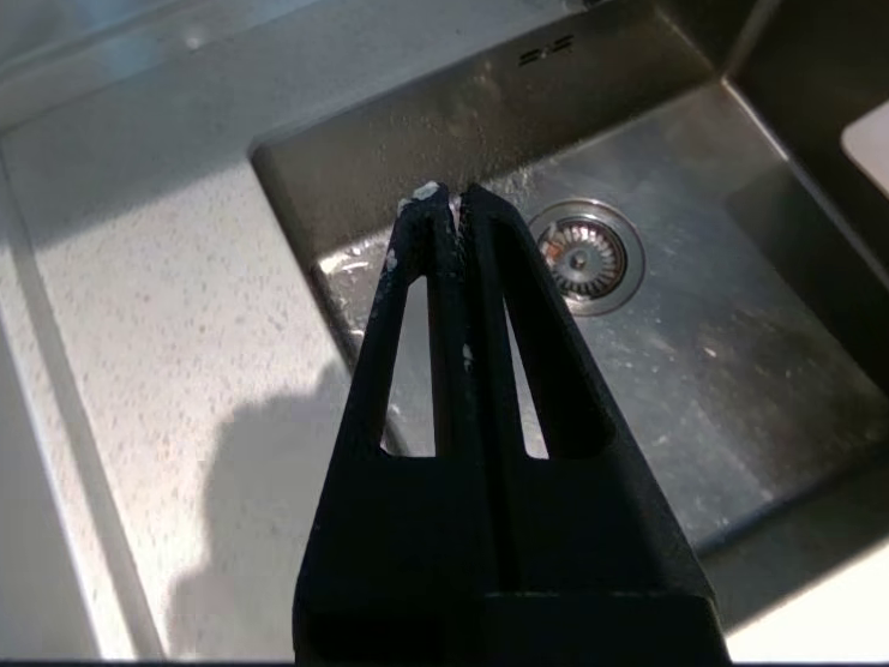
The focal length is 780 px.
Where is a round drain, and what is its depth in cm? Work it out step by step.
Location: (587, 238)
Edge pixels: (567, 200), (619, 305)
Apparent size = √((619 - 567)² + (305 - 200)²) = 117 px
True size ≈ 11.5 cm
Depth = focal length × true size / apparent size = 780 × 11.5 / 117 = 76.7 cm
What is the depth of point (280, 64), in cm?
58.9
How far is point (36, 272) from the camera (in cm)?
51.0
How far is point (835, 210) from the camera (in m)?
0.752
